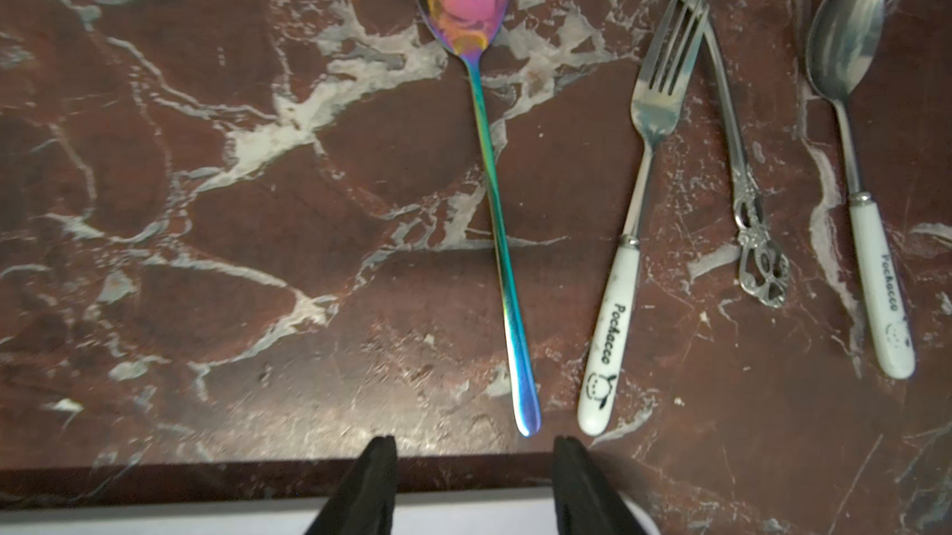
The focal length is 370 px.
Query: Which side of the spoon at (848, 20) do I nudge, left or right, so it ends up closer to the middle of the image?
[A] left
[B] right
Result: B
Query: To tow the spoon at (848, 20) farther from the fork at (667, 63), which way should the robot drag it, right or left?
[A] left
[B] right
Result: B
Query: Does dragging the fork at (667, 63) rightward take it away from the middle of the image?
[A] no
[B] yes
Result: B
